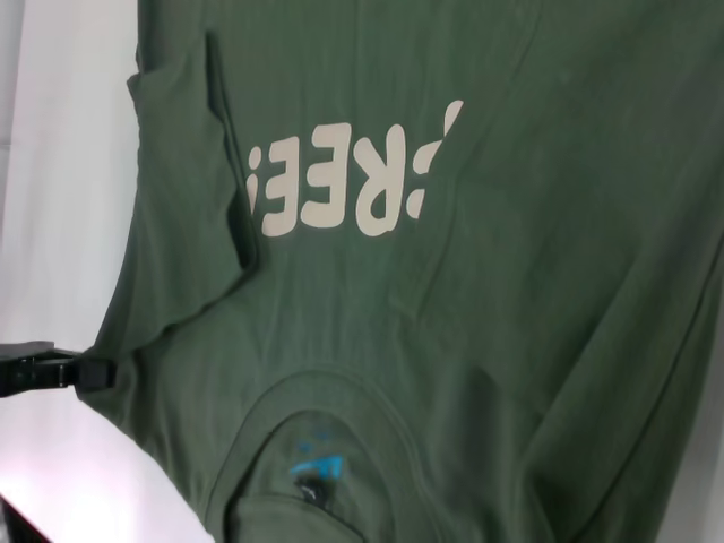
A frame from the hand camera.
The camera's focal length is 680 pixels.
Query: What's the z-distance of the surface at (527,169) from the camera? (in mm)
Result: 260 mm
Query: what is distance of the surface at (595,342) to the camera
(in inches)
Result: 9 in
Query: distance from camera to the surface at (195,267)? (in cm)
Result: 45 cm
